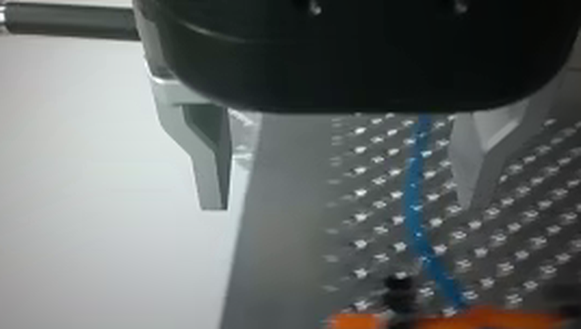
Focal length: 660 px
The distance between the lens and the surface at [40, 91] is forty-nine centimetres.
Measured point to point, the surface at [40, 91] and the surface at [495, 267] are thirty-five centimetres apart.
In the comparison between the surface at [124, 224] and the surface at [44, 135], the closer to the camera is the surface at [124, 224].
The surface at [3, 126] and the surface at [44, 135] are three centimetres apart.
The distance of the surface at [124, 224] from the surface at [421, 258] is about seventeen centimetres.
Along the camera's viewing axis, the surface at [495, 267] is thirty-two centimetres out.
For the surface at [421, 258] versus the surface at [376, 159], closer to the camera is the surface at [421, 258].
